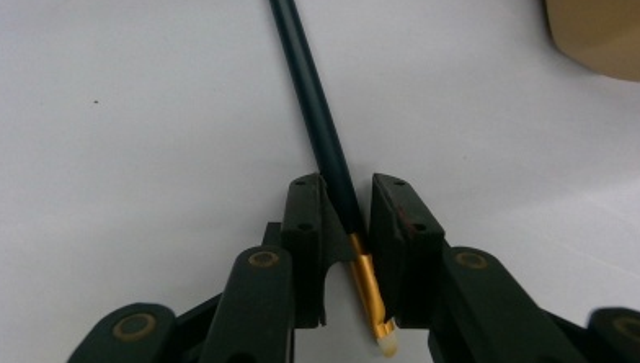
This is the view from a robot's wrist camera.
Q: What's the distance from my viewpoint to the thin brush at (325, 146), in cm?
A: 10.0
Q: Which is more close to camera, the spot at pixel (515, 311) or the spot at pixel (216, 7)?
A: spot at pixel (515, 311)
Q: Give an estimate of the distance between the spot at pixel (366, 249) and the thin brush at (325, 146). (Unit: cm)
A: 3.0
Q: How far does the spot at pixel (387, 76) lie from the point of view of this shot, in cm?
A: 10.5
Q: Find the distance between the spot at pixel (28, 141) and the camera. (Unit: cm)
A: 9.8
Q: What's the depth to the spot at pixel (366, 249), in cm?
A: 9.2
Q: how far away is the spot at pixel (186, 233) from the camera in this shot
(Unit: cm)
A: 10.5
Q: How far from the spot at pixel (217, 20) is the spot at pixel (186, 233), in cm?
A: 6.2
